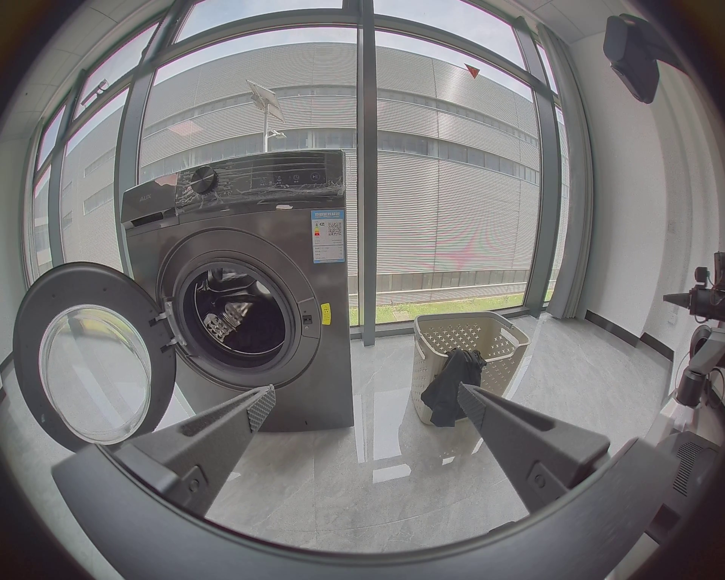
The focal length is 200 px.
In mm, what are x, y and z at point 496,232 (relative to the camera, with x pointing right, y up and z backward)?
(945, 406, -1183)

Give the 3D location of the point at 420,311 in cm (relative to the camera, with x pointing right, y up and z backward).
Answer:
(39.5, -14.5, -129.0)

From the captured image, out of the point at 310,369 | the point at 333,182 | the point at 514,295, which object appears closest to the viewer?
the point at 333,182

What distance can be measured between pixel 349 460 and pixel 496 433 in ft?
2.207

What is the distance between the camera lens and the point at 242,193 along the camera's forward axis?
1.085 feet

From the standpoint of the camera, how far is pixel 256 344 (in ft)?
1.867

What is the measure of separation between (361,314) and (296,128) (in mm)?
1074

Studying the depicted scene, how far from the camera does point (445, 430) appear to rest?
59.2cm

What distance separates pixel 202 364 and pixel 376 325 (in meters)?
0.971

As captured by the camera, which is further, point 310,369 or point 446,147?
point 446,147

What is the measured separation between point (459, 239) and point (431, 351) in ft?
2.967

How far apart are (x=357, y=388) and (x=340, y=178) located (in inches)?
31.83

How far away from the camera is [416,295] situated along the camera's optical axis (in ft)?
4.062

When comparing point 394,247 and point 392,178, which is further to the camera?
point 394,247

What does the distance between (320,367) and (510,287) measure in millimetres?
1620

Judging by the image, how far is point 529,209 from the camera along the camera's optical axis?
1.161m

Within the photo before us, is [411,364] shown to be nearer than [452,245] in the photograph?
Yes

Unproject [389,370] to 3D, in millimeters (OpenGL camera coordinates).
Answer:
(136, -402, -929)

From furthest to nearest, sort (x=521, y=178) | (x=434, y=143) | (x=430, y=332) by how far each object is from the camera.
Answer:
(x=521, y=178) > (x=434, y=143) > (x=430, y=332)

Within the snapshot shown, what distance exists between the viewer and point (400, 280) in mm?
1184

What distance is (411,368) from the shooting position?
0.936 meters

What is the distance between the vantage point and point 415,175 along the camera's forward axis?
0.968 m

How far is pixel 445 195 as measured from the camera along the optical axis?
1.037 metres
